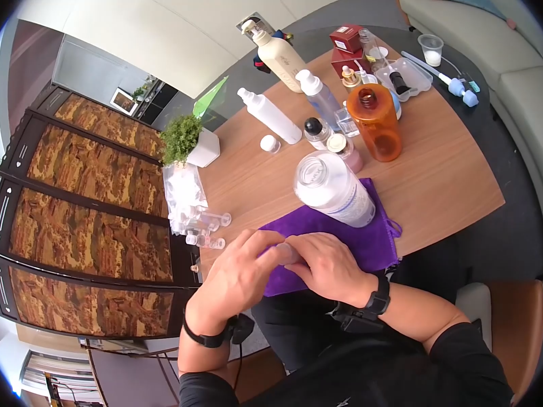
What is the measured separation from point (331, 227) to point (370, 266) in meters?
0.103

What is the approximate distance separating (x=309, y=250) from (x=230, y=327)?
17.1 cm

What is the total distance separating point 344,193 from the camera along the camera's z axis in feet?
0.690

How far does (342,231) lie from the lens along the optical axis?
35.2 cm

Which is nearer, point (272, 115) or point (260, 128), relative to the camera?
point (272, 115)

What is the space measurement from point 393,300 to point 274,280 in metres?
0.241

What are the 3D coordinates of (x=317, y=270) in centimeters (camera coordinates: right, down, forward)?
(6.8, 9.9, 29.2)

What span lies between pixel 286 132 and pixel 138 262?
3.955 ft

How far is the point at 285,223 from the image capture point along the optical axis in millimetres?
436

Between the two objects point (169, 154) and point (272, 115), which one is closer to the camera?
point (272, 115)

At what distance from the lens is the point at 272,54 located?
1.212ft

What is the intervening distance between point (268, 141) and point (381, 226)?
0.317 meters

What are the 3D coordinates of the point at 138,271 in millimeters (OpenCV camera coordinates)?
(-824, 424, 1050)

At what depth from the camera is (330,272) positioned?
0.283 meters

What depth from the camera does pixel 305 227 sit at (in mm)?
400

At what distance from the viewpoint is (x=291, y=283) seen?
393mm

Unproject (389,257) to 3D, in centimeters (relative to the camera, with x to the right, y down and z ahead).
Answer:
(19.5, 9.0, 29.6)

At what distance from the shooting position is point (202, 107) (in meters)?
2.192

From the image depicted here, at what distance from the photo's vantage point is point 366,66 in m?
0.365

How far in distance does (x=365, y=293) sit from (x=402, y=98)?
1.179 ft
